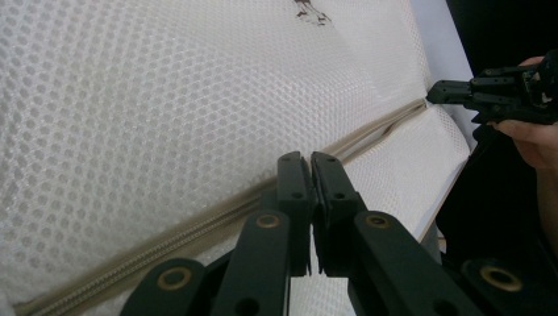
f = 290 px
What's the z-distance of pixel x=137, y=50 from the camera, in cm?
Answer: 12.1cm
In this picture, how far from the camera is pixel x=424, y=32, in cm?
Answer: 38.6cm
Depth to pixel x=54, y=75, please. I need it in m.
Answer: 0.101m
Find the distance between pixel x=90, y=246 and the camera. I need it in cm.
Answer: 7.9cm
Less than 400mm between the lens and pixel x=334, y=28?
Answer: yes
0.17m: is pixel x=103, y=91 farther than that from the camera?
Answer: no
